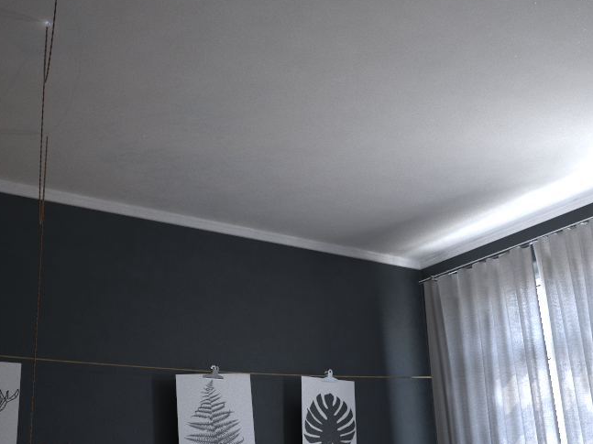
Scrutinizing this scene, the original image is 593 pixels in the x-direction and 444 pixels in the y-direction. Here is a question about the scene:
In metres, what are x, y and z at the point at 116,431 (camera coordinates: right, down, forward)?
(-0.91, 1.07, 4.13)

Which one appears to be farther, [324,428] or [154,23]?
[324,428]

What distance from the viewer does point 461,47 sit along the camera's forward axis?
3195 millimetres

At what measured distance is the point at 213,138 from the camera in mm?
3846

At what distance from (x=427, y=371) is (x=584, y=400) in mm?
1410

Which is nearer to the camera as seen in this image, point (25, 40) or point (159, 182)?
point (25, 40)

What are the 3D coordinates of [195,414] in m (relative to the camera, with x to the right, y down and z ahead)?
(-0.53, 1.02, 4.31)

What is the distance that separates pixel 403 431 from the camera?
5.24 meters

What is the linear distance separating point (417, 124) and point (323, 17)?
99 cm

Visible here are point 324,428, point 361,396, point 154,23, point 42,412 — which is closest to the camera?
point 154,23

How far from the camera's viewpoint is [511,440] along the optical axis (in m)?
4.66

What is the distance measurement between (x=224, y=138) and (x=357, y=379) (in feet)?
6.73

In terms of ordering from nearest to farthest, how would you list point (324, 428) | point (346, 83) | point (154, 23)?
point (154, 23)
point (346, 83)
point (324, 428)

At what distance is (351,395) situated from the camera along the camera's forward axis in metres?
4.95

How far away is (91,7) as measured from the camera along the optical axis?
287cm

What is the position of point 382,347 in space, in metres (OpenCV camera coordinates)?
(0.57, 0.84, 5.37)

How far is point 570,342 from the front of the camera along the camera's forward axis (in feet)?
14.5

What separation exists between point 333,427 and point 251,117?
207 centimetres

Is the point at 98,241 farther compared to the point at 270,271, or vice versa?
the point at 270,271

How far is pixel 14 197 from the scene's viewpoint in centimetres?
422

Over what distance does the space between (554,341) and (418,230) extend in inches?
45.0

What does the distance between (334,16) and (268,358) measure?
2428 mm

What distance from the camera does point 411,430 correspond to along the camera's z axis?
5.28 m
